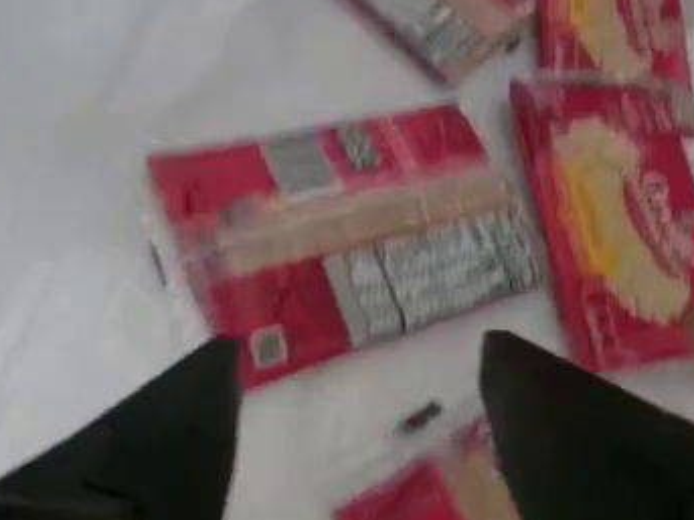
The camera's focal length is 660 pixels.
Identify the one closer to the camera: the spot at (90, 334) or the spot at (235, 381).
The spot at (235, 381) is closest.
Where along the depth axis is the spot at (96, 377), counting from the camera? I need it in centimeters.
22.8 cm from the camera.
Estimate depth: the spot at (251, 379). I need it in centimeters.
It's roughly 24.3 cm from the lens.
